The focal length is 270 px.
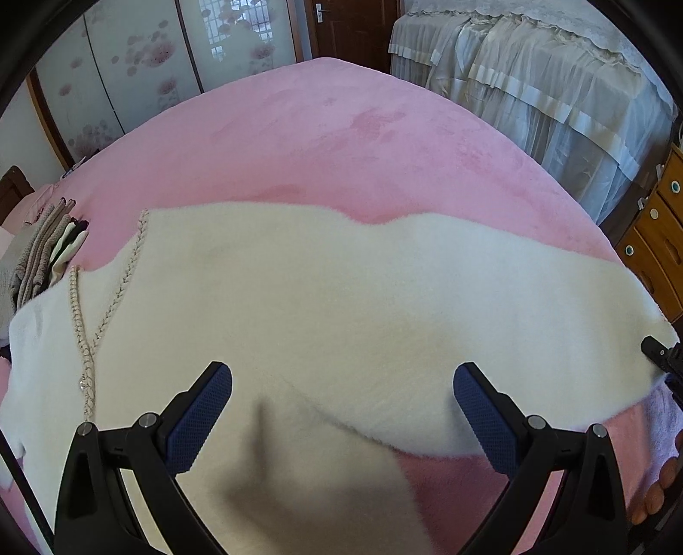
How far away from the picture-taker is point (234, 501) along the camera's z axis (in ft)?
0.354

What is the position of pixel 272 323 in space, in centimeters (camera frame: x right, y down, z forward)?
(-4.7, 3.1, 17.3)

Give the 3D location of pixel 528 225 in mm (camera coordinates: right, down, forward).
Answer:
(190, -55, 217)

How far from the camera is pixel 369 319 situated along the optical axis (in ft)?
0.543

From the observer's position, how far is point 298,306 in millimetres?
177

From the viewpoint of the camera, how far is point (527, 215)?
225mm

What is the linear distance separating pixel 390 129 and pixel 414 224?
0.223 m

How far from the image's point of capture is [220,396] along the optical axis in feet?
0.318

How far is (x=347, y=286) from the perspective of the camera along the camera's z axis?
180 mm

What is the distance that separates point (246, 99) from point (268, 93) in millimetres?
70

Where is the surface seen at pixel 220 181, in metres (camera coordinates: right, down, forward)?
(-0.163, -0.132, 0.315)

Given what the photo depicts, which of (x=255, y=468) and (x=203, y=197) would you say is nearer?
(x=255, y=468)

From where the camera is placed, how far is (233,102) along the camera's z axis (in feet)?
2.043

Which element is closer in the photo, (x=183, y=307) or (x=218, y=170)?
(x=183, y=307)

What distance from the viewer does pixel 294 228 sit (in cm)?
21.9

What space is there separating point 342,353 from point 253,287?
0.279 feet

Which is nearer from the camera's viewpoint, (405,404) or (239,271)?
(405,404)

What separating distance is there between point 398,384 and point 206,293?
0.525 feet

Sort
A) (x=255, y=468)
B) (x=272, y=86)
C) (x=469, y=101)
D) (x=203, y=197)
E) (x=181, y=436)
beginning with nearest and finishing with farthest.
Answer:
1. (x=181, y=436)
2. (x=255, y=468)
3. (x=203, y=197)
4. (x=272, y=86)
5. (x=469, y=101)

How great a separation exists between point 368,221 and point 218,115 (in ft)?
2.021

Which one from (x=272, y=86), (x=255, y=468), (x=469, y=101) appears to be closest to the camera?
(x=255, y=468)

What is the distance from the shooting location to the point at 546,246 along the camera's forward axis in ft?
0.660

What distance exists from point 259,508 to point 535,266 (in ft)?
0.913
